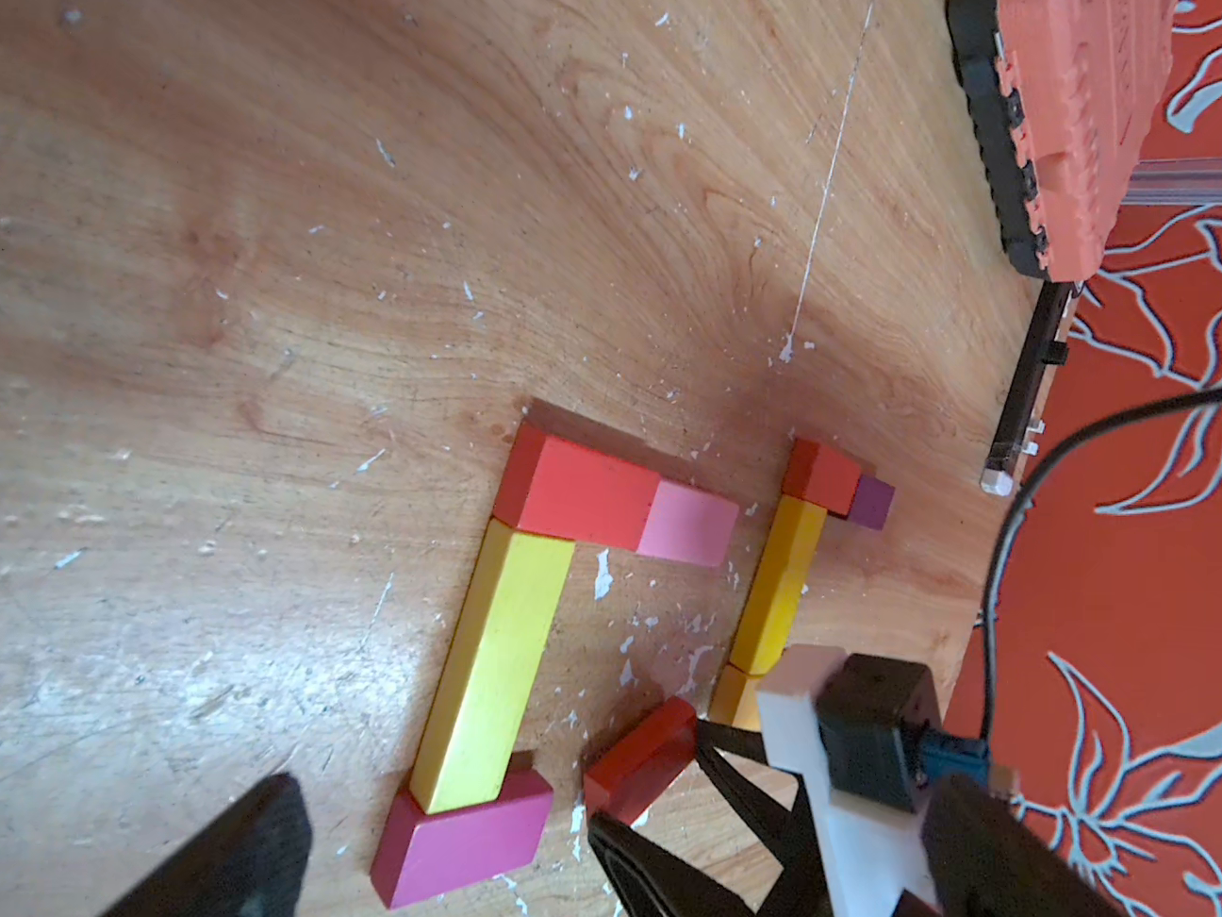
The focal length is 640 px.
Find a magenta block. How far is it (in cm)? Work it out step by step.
Location: (467, 838)
Opposite edges: (375, 859), (551, 802)
Apparent span = √((551 - 375)² + (859 - 802)²) = 185 px
True span ≈ 6.3 cm
Distance = focal length · true span / apparent span = 640 · 6.3 / 185 = 21.8 cm
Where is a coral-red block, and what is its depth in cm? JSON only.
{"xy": [579, 496], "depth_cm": 21.4}
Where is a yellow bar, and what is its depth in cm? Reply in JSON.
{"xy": [497, 663], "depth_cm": 20.8}
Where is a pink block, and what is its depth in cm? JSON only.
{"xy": [687, 524], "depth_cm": 26.2}
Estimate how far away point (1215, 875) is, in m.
0.61
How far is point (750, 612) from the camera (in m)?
0.34
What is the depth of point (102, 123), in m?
0.12
